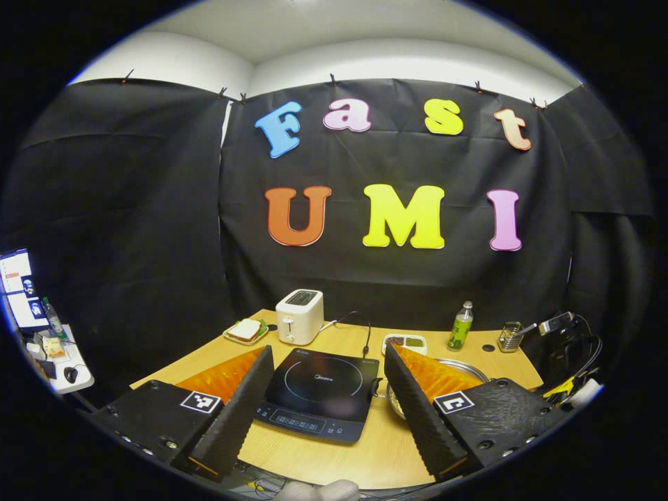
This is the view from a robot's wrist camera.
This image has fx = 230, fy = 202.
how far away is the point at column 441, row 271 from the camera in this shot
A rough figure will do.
81 centimeters
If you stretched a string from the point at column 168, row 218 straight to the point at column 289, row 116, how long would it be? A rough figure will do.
76 centimeters
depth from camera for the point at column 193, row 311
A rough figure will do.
85 centimeters
